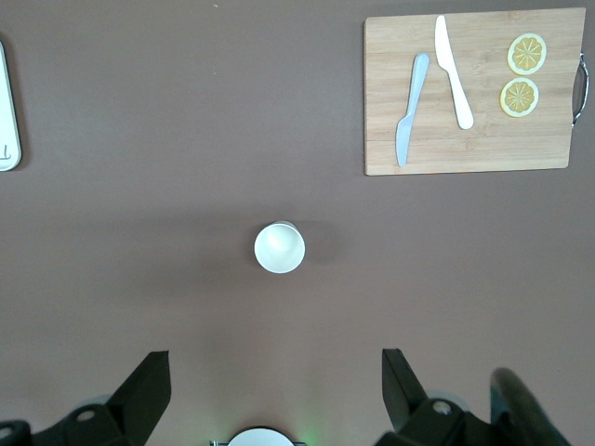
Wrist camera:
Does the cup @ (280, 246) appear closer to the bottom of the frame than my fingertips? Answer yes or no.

no

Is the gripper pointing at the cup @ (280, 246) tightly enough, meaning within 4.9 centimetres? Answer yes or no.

yes

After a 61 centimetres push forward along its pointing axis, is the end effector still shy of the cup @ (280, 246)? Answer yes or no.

no

